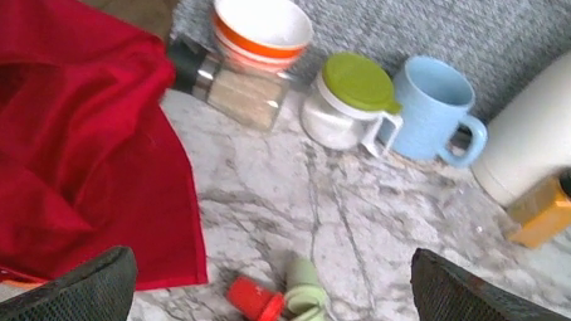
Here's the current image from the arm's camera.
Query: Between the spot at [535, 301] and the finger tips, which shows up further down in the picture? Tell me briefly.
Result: The spot at [535, 301] is further down in the picture.
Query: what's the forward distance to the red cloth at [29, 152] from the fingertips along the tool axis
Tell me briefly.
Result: About 7.0in along the axis.
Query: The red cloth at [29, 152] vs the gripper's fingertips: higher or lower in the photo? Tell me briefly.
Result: In the photo, the red cloth at [29, 152] appears higher than the gripper's fingertips.
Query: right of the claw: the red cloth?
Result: no
